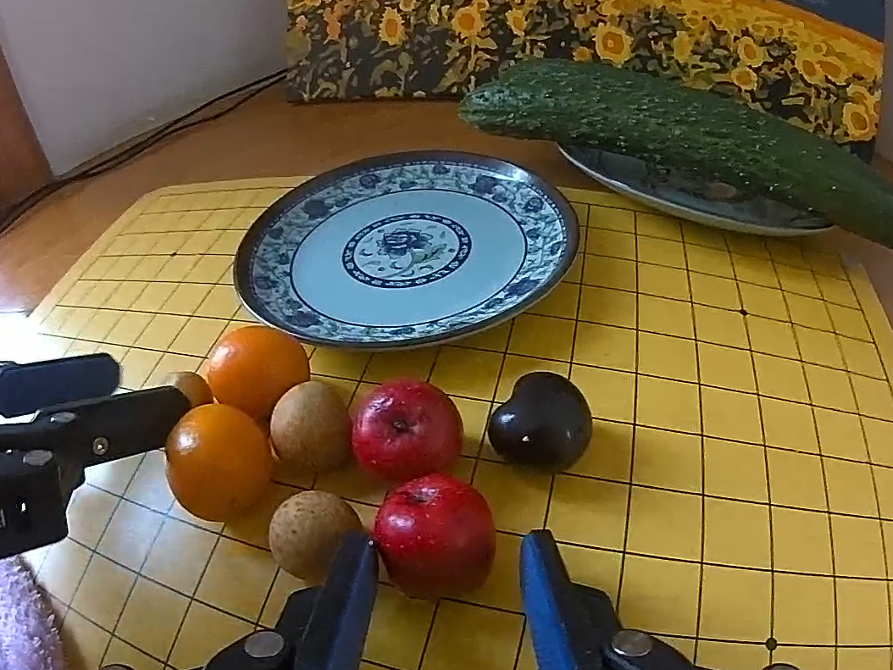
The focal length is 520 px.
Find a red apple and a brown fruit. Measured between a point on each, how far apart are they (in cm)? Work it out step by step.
Red apple: at (433, 528), depth: about 11.3 cm
Brown fruit: at (306, 532), depth: about 12.5 cm
Gap across the image: about 3.3 cm
Depth gap = 12.5 - 11.3 = 1.2 cm
Total distance = sqrt(gap across the image^2 + depth gap^2) = sqrt(3.3^2 + 1.2^2) = 3.5 cm
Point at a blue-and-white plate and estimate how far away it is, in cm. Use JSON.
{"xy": [405, 249], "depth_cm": 21.9}
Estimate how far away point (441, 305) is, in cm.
19.5
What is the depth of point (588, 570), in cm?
13.4
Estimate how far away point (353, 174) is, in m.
0.252
